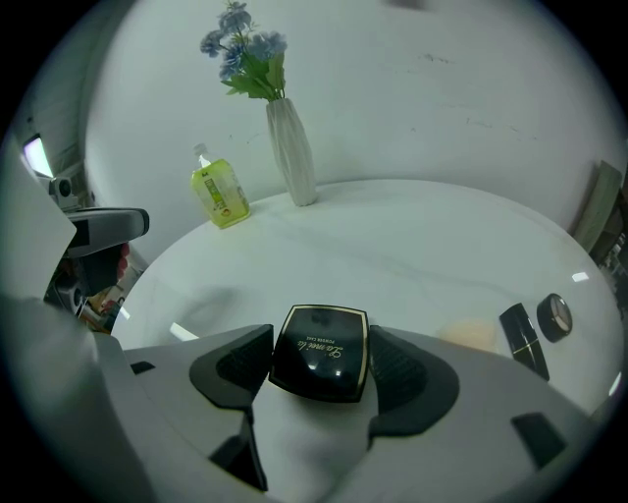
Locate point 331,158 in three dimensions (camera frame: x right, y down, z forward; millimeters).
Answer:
(37, -263, 365)

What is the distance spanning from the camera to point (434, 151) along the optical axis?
0.280m

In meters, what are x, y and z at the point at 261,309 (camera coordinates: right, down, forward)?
(-0.061, 0.060, 0.150)

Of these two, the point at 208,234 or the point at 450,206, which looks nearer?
the point at 450,206

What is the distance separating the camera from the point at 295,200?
0.317 meters

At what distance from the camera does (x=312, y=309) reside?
106 millimetres

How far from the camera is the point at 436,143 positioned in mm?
265

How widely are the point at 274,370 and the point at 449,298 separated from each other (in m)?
0.160

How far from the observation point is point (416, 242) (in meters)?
0.171

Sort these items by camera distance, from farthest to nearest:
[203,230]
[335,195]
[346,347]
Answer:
[203,230] → [335,195] → [346,347]

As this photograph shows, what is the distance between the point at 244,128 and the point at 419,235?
52.3 cm

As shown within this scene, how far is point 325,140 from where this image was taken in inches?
13.23

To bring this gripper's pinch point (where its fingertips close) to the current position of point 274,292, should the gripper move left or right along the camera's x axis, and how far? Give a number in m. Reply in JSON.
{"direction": "left", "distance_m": 0.043}

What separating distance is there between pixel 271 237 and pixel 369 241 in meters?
0.165

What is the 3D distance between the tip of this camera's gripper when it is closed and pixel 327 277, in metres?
0.066

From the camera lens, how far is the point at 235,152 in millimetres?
392

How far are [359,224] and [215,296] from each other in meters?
0.237

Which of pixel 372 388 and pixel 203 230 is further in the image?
pixel 203 230

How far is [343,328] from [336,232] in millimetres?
153

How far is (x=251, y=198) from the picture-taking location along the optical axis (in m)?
0.493

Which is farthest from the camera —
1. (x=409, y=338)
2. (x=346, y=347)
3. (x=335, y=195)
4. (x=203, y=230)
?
(x=203, y=230)

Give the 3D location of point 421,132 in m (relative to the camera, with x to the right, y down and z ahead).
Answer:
(0.257, -0.303, 0.260)

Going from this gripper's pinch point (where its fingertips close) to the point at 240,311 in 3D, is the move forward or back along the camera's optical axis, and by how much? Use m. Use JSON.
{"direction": "forward", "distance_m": 0.046}

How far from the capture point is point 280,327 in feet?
0.453

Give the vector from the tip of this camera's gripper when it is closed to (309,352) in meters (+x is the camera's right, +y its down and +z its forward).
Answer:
(0.002, 0.011, -0.020)

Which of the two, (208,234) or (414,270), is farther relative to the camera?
(208,234)

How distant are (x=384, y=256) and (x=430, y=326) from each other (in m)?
0.090
